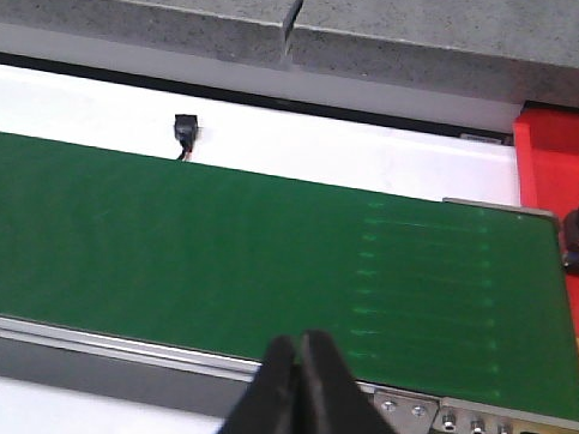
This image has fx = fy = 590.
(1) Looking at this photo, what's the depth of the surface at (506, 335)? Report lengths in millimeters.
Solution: Close to 331 mm.
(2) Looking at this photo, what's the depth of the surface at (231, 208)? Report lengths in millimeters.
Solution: Close to 393 mm.
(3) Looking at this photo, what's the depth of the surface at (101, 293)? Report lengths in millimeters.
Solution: Close to 342 mm.
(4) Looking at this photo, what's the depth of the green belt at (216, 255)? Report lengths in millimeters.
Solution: Close to 364 mm.
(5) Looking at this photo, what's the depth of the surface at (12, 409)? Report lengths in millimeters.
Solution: Close to 365 mm.
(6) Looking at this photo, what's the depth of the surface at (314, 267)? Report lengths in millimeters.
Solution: Close to 360 mm.
